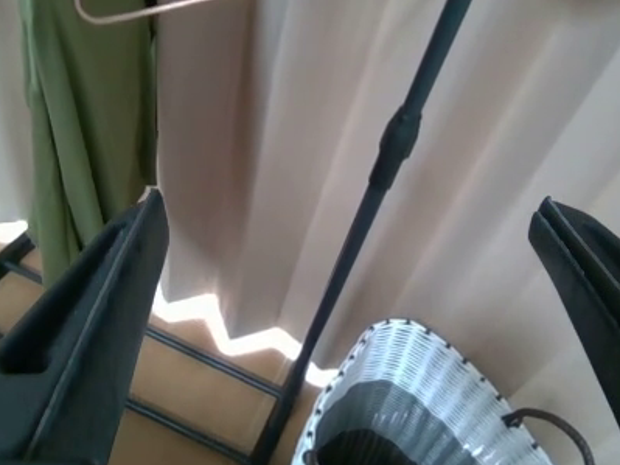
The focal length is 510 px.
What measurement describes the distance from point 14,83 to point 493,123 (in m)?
0.80

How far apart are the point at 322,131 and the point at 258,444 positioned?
65.9cm

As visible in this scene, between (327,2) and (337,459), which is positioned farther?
(337,459)

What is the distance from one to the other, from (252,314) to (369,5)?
0.75m

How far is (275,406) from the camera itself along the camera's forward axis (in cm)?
110.4

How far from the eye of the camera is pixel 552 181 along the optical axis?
748mm

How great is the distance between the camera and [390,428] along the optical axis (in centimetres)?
95.0

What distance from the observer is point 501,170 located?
0.76 metres

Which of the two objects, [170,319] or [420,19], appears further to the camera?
[170,319]

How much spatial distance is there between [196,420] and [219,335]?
0.20 m

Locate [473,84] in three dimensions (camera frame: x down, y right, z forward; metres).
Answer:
(-0.199, 0.221, 0.684)

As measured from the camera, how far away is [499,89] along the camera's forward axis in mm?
679

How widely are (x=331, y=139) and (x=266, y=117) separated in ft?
0.36

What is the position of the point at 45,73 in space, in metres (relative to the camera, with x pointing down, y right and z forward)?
(-0.136, -0.226, 0.437)

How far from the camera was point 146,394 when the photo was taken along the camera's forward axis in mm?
1077

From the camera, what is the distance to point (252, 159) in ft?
2.90

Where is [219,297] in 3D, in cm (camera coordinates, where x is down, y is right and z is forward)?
(15.8, -21.5, 122.4)

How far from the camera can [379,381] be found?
2.972 ft

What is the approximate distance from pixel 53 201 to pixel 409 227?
57.4 cm

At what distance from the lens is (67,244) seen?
0.59 m

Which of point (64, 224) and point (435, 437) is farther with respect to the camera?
point (435, 437)
